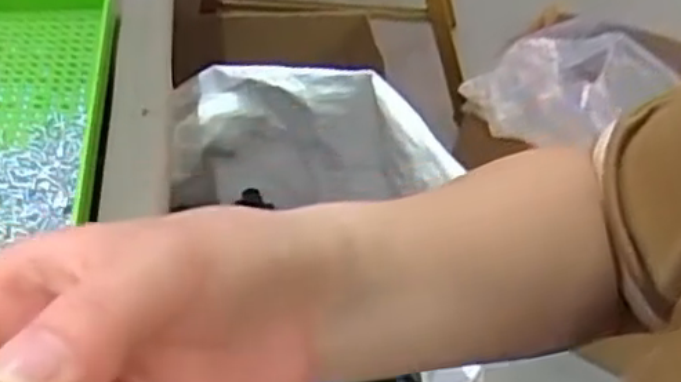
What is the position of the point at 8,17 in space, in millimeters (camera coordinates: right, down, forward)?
(-184, -98, 447)

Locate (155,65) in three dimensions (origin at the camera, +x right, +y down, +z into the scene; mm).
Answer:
(-146, -98, 648)

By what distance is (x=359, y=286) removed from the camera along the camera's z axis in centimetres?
24.8

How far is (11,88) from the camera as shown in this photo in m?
0.408

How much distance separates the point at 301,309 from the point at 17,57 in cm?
27.9

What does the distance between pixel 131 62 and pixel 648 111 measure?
1.284ft

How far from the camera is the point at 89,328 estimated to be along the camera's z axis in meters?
0.155

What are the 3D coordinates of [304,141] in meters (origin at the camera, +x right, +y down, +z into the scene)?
(-0.035, -0.042, 0.742)

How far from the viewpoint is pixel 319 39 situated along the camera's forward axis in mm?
1159

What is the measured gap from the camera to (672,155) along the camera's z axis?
340mm

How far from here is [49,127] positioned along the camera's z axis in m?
0.388

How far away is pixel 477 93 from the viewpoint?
107.4 cm

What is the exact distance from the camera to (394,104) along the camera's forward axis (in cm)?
64.0

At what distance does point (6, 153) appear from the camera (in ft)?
1.215
